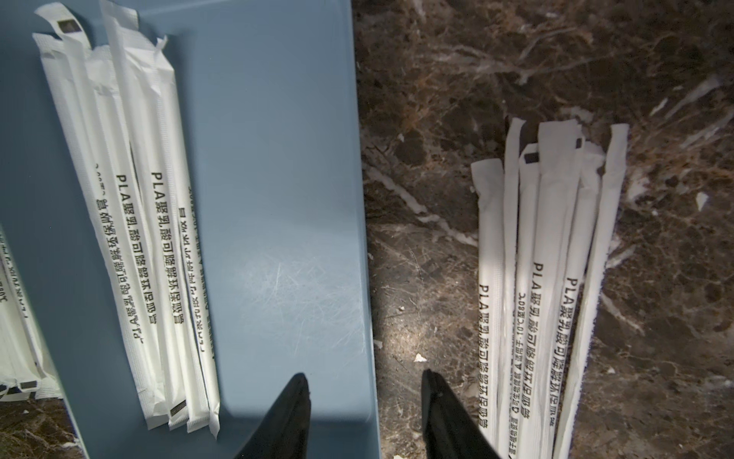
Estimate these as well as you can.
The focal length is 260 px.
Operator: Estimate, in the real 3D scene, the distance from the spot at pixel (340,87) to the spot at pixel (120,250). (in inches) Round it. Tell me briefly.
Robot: ~7 inches
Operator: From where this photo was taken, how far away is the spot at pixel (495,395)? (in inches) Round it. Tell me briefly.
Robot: Looks like 6 inches.
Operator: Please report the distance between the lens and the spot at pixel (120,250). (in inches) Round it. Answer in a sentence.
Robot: Its depth is about 6 inches.
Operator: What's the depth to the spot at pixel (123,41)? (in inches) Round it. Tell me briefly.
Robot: 5 inches from the camera.
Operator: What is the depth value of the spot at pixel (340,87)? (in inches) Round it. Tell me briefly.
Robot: Looks like 5 inches.
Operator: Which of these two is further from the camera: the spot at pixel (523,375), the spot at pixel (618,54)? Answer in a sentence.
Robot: The spot at pixel (523,375) is further away.
